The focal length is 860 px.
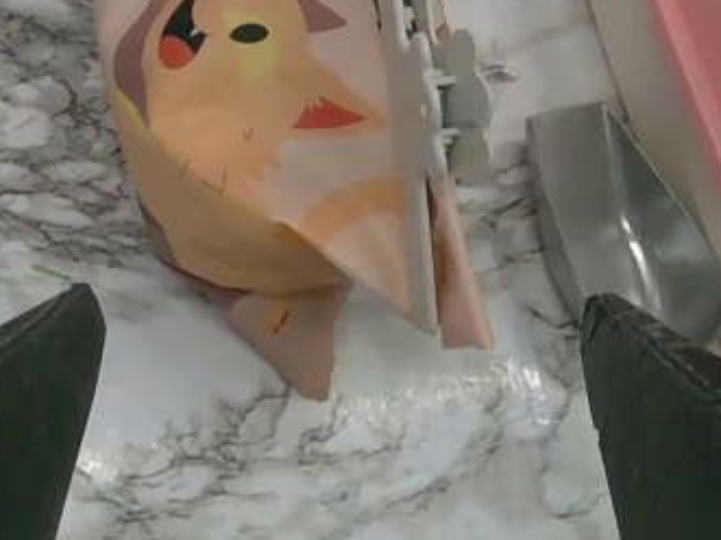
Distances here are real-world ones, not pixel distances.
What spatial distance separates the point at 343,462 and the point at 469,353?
0.081 metres

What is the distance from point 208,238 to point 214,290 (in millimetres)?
47

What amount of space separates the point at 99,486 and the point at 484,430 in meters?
0.171

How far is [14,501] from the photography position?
0.119 metres

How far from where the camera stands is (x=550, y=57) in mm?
483

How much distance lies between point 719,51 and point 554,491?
219 mm

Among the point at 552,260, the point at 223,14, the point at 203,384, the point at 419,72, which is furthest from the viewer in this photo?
the point at 552,260

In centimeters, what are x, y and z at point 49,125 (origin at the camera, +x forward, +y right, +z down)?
(39.0, -14.3, -6.7)

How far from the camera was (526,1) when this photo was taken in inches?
19.38

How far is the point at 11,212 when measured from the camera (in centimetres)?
37.3

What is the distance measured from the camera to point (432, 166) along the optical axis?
272 millimetres

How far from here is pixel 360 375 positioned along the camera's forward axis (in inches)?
15.49

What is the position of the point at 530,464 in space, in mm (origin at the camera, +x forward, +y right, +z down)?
(402, 79, 90)

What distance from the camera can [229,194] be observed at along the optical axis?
29.4 centimetres

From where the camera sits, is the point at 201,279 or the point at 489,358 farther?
the point at 489,358

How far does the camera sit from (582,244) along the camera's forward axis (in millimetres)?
439

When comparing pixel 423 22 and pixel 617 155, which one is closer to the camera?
pixel 423 22

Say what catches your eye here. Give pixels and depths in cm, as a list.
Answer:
- clip (417, 92): 26.7 cm
